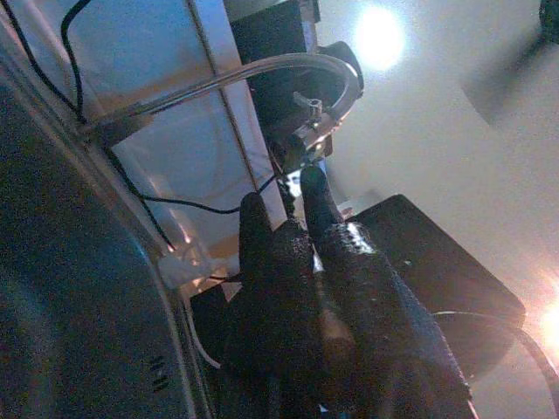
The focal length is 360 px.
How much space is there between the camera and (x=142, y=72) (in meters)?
0.447

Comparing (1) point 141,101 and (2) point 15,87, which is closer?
(2) point 15,87

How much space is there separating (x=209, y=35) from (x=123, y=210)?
10.18 inches

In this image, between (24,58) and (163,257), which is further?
(163,257)

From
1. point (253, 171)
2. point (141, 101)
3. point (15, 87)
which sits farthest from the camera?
point (253, 171)

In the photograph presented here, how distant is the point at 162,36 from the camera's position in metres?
0.428

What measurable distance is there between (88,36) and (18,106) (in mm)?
120

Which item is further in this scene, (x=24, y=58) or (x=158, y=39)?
(x=158, y=39)

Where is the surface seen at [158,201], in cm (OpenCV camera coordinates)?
(-20.7, -1.3, 58.8)

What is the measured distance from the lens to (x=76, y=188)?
41.5 centimetres

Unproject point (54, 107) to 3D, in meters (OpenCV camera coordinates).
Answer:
(-0.252, -0.112, 0.387)

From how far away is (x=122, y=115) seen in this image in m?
0.405

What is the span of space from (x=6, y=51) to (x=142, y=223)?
26.5cm

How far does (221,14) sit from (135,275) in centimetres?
36.0

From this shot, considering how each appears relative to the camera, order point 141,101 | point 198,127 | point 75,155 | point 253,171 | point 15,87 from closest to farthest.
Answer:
point 15,87, point 75,155, point 141,101, point 198,127, point 253,171

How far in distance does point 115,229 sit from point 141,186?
0.366 ft

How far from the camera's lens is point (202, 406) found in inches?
16.36

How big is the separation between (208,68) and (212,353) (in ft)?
1.305

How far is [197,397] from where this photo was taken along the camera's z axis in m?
0.420

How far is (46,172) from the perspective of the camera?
388 mm

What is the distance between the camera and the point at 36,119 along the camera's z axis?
0.355 meters

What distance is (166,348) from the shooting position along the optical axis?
1.446 ft

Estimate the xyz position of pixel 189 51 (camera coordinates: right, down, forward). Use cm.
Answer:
(-11.9, -20.1, 45.0)
